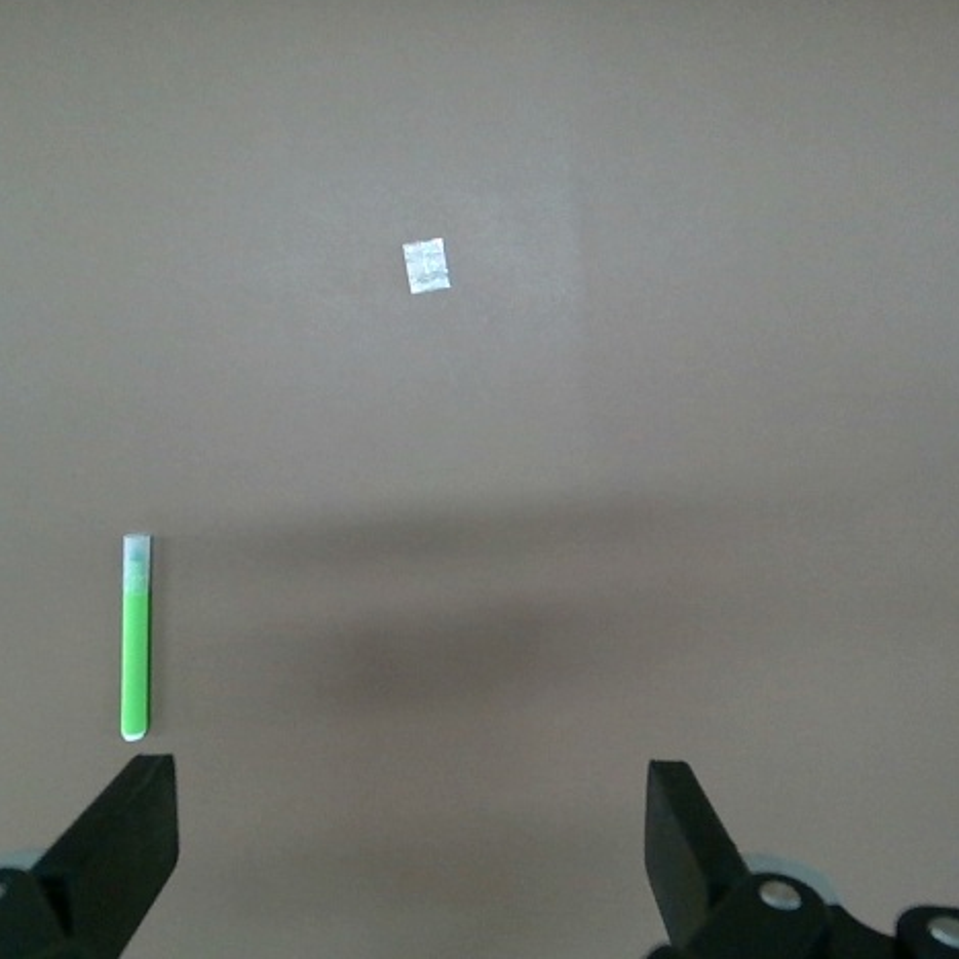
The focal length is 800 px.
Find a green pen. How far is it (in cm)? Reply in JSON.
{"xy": [136, 610], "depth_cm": 49.7}
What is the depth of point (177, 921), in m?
0.53
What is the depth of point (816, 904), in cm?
10.2
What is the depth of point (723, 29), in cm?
45.8
